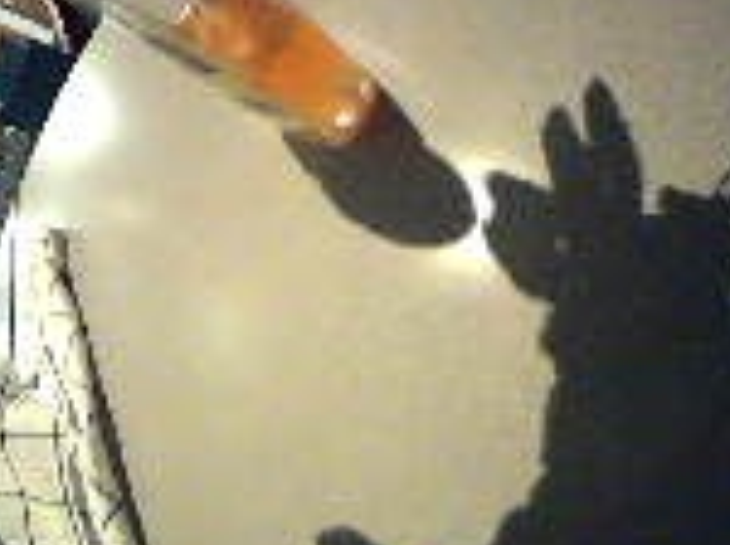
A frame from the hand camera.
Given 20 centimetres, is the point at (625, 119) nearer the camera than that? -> yes
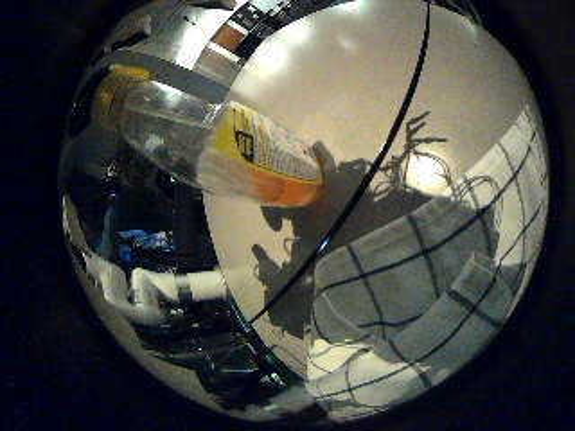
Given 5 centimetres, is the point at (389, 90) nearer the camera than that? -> no
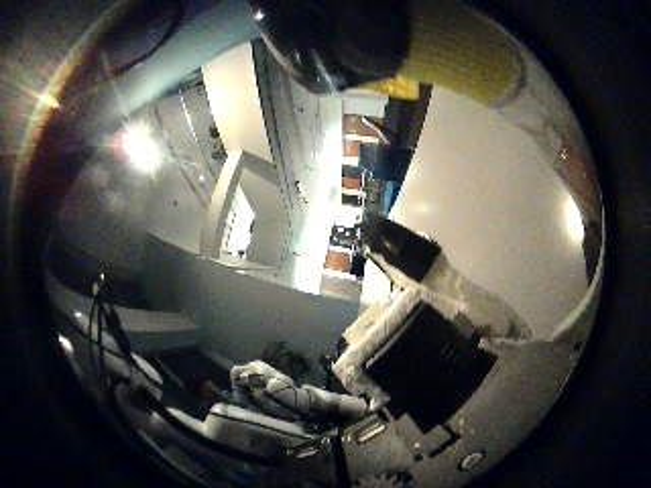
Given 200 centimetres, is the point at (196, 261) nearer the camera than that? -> no
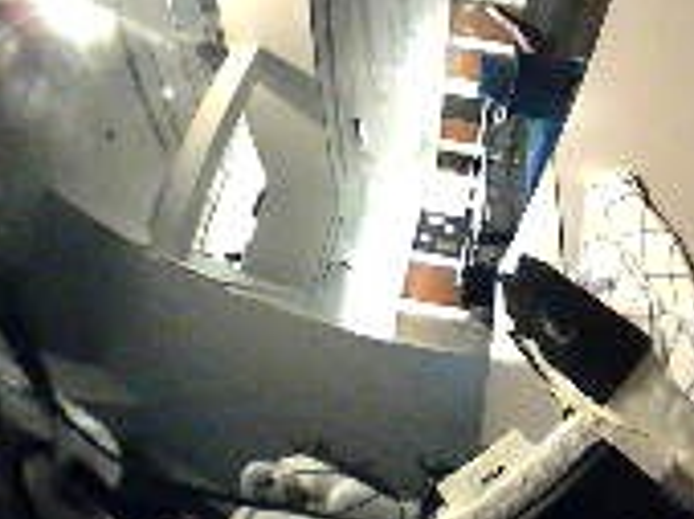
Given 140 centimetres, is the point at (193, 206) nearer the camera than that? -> no
